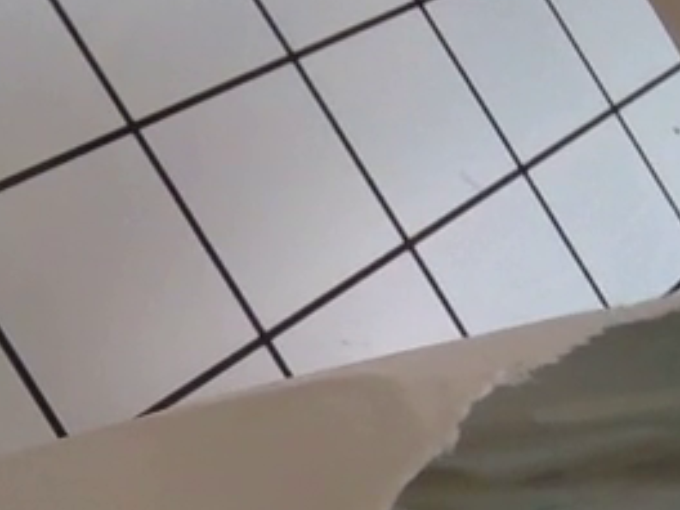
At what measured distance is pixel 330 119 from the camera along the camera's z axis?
1.585 feet

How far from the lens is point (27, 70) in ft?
1.285

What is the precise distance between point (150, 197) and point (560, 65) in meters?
0.290

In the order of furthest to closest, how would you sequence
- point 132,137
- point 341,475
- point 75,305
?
point 132,137
point 75,305
point 341,475

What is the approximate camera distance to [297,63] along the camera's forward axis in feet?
1.585

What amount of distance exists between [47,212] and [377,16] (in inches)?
8.73

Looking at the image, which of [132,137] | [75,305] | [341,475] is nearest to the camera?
[341,475]

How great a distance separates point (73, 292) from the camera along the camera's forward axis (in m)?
0.366

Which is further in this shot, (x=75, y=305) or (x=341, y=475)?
(x=75, y=305)

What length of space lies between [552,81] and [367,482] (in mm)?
530

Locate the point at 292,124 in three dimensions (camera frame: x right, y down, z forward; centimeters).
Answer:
(-2.2, -5.7, 46.7)

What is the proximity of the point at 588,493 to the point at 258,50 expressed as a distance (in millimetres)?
342

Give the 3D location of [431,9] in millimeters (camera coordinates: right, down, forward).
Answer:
(44, -123, 556)

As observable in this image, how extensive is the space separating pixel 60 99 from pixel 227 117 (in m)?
0.078

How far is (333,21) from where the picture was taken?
50.8 centimetres

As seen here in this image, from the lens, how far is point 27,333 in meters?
0.349

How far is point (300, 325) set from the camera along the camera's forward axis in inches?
16.74

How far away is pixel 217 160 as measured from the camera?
43.3 cm

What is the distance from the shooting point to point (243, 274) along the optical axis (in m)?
0.418

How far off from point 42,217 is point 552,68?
13.02 inches

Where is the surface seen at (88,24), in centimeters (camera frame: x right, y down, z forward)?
(-10.2, -9.4, 41.8)
